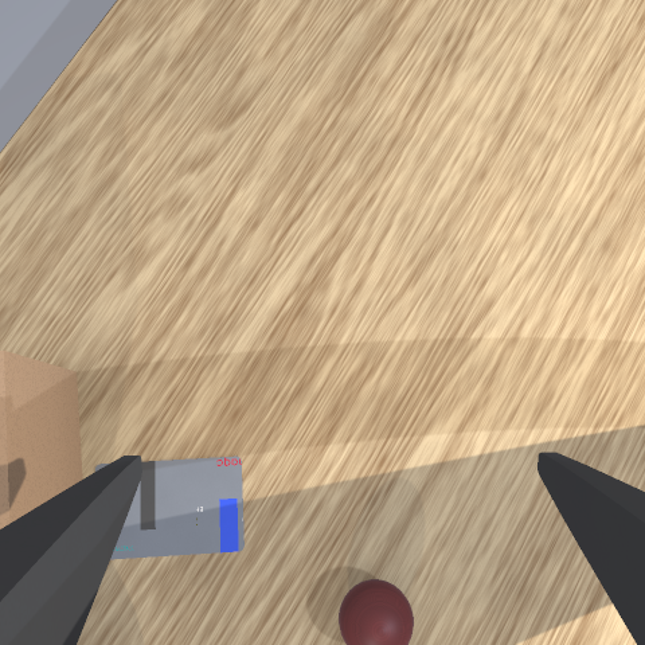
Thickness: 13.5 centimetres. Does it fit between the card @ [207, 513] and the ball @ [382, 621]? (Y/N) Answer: N
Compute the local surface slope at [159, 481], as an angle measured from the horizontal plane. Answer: ~0°
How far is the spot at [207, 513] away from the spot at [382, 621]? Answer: ~11.4 centimetres
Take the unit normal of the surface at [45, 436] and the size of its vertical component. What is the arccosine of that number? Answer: ~90°
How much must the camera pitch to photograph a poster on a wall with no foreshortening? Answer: ~79°
